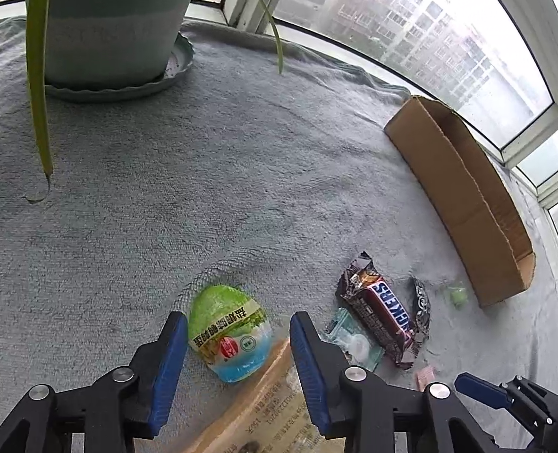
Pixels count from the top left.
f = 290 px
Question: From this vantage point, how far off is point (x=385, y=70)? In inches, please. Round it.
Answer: The distance between the lens and point (x=385, y=70) is 17 inches.

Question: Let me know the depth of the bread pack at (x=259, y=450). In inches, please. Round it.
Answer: From where the picture was taken, the bread pack at (x=259, y=450) is about 3 inches away.

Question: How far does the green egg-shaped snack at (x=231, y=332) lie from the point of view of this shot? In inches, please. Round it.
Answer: The green egg-shaped snack at (x=231, y=332) is at a depth of 5 inches.

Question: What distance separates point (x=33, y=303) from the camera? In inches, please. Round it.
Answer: Relative to the camera, point (x=33, y=303) sits at a depth of 4 inches.

